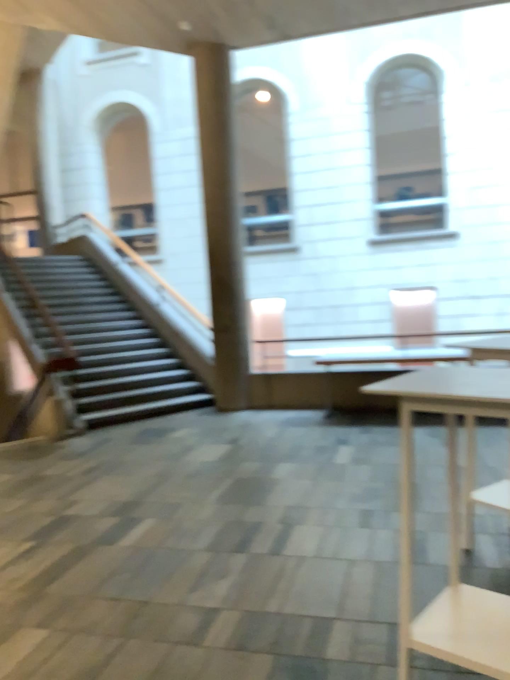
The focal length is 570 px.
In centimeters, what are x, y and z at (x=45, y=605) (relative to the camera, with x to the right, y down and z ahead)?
(-108, 137, 293)

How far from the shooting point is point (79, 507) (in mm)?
4309

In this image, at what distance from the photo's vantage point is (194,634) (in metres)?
2.59

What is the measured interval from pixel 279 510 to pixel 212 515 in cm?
46

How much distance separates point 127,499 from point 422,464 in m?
2.33

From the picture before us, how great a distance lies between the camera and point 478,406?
179 cm

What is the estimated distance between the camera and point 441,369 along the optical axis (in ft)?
6.65

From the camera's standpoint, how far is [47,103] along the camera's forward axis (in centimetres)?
347

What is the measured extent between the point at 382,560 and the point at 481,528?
60 cm

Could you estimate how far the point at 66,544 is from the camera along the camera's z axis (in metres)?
3.66

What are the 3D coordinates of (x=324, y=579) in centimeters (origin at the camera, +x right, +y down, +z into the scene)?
(36, 126, 300)

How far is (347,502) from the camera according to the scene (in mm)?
4066

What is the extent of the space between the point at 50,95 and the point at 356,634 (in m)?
3.38

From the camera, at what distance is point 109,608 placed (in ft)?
9.36

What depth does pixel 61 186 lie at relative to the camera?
331cm

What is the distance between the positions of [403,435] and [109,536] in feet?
8.13

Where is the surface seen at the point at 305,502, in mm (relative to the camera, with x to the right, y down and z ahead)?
(354, 1175, 4109)
